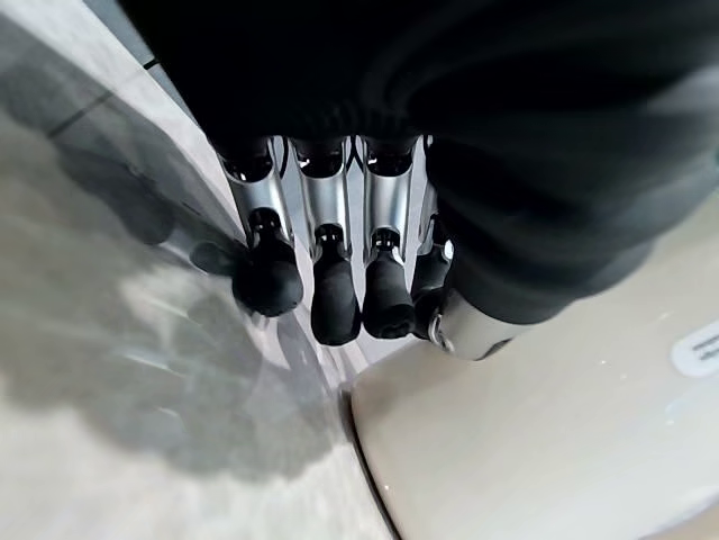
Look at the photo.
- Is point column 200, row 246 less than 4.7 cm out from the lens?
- no
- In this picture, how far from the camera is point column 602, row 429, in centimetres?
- 14.8 cm
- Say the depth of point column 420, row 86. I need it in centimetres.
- 5.5 cm
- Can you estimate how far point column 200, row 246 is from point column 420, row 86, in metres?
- 0.083 m
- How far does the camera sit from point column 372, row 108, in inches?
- 2.5 in
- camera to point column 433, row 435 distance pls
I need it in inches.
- 6.2 in
